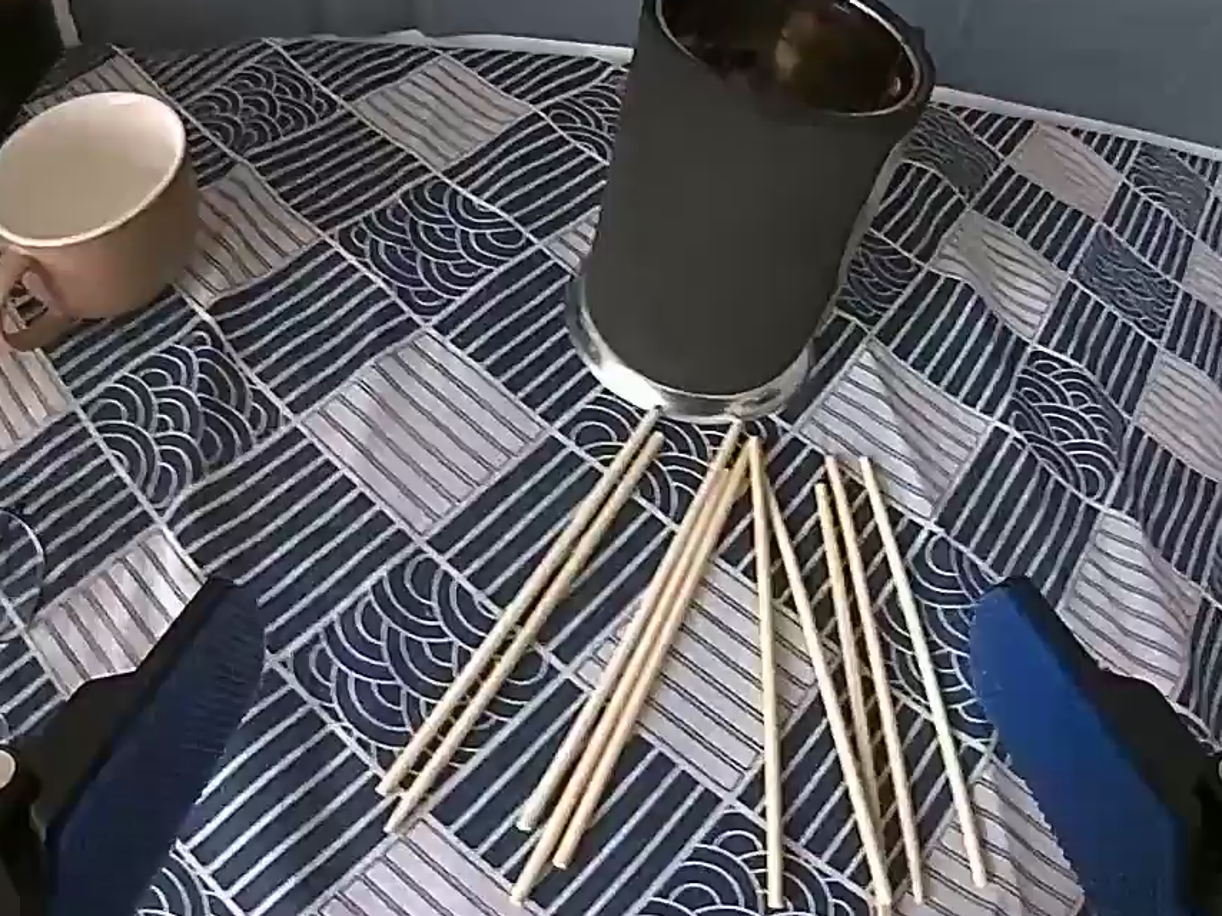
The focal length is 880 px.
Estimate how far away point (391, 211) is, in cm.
43.0
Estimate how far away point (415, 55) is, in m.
0.514
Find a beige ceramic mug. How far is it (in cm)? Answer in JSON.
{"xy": [86, 198], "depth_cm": 35.3}
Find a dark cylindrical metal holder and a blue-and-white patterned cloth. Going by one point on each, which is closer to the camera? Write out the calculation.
Dark cylindrical metal holder: pixel (730, 269), depth ~ 31.8 cm
Blue-and-white patterned cloth: pixel (1112, 379), depth ~ 43.9 cm
Depths: 31.8 < 43.9
Closer to the camera: dark cylindrical metal holder
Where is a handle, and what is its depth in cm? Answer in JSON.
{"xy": [15, 269], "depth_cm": 29.8}
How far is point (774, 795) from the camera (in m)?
0.281
